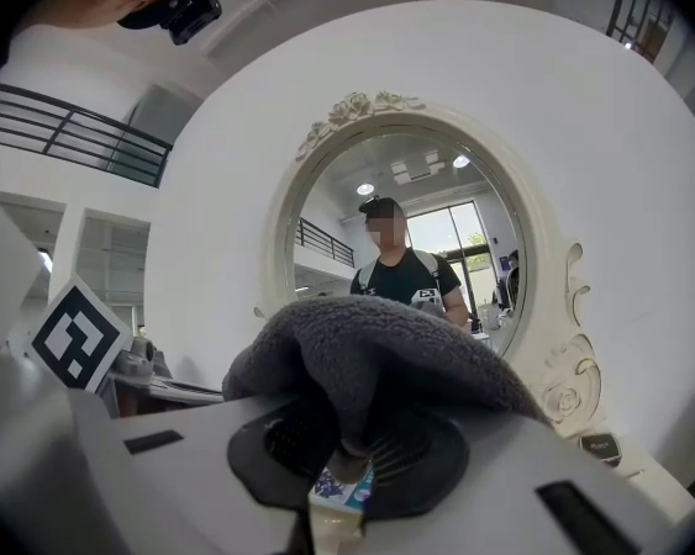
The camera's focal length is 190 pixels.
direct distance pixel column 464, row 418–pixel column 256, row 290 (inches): 17
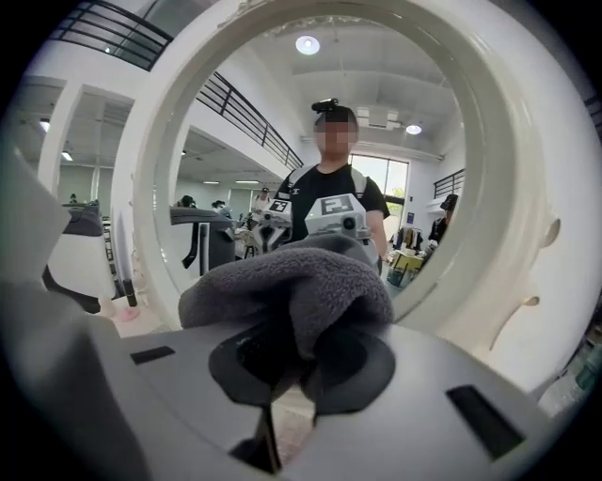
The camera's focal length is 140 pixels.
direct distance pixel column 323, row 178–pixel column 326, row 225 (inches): 17
